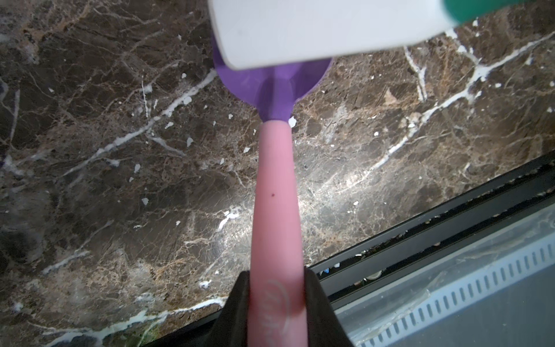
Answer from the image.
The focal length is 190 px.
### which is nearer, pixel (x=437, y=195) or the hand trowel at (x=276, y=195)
I'd say the hand trowel at (x=276, y=195).

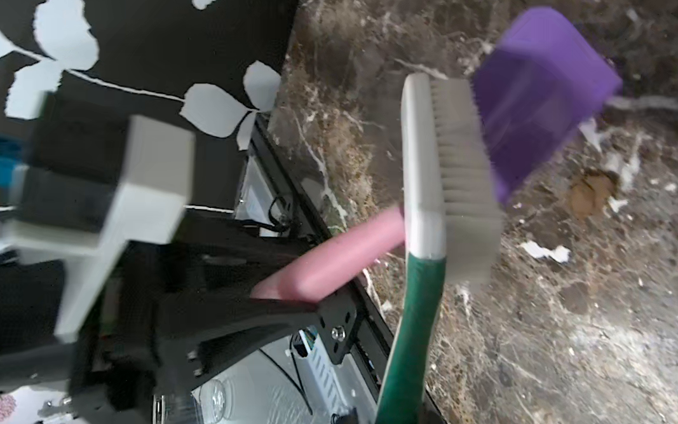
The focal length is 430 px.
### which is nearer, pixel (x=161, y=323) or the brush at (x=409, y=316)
I'd say the brush at (x=409, y=316).

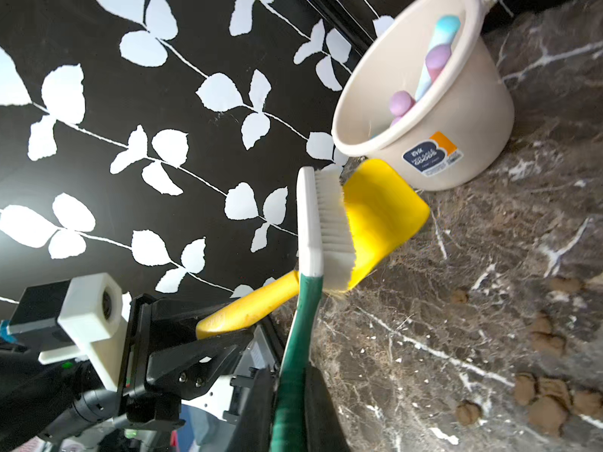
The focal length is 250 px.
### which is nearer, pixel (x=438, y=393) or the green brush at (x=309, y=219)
I'd say the green brush at (x=309, y=219).

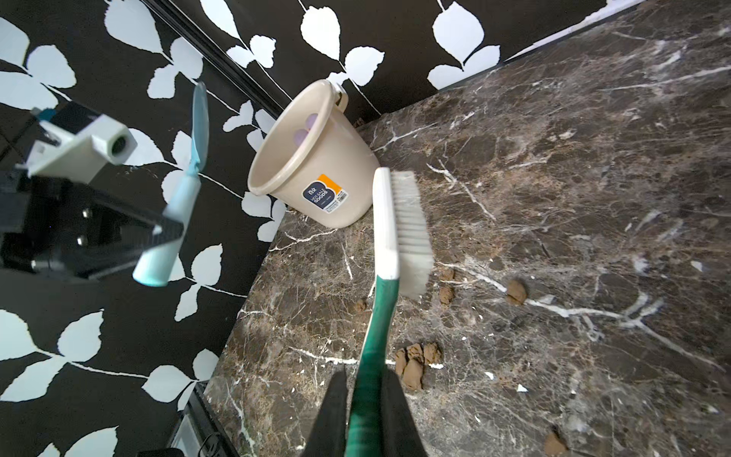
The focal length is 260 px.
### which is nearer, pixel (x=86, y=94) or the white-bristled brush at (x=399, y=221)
I'd say the white-bristled brush at (x=399, y=221).

